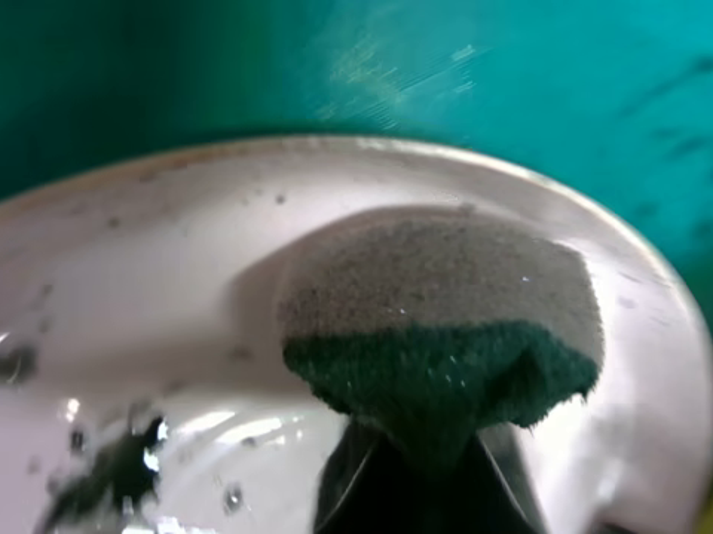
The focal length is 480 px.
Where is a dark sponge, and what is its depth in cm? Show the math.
Position in the image: (430, 383)
Edge pixels: (439, 327), (446, 472)
Span in the image = sqrt((446 - 439)^2 + (472 - 327)^2) = 145 px
True span: about 2.1 cm
Distance = focal length * true span / span in the image = 480 * 2.1 / 145 = 7.0 cm
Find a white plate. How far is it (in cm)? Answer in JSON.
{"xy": [103, 267], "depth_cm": 7.6}
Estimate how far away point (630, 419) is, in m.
0.13
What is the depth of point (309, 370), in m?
0.08
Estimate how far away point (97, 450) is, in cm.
8.9
